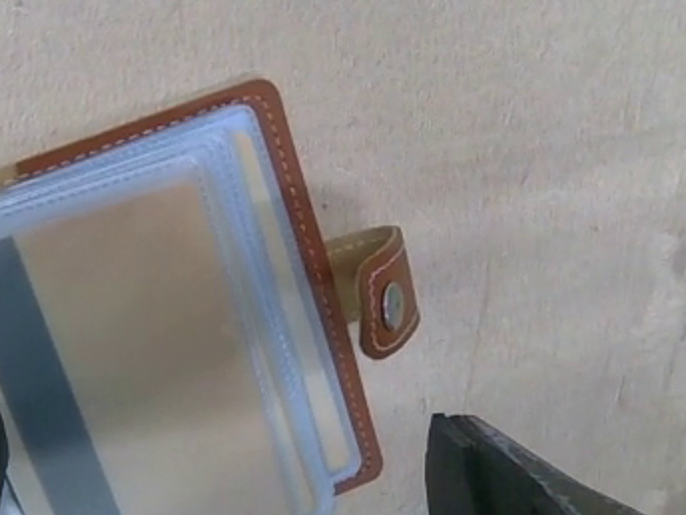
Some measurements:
Query: Estimate the distance from the camera to the point at (68,508). I need it in cm. A rough figure will do. Number only.
Result: 18
Query: Estimate the distance from the camera to the point at (443,38). I need it in cm. A rough figure will do. Number only.
Result: 21
Query: Estimate the distance from the camera to the point at (338,174). I need it in cm. A rough figure will do. Number only.
Result: 20
Query: Estimate the distance from the camera to the point at (102,216). I need it in cm. A rough figure will do. Number only.
Result: 16
Query: Estimate the distance from the camera to the point at (38,158). I need it in cm. A rough figure will do. Number only.
Result: 17
Query: Estimate the distance from the camera to the point at (421,396). I need it in cm. A rough figure will do. Number only.
Result: 23
Query: Along the viewing direction, how far away is the point at (200,404) (cm)? A rough figure will do. Number only.
Result: 18
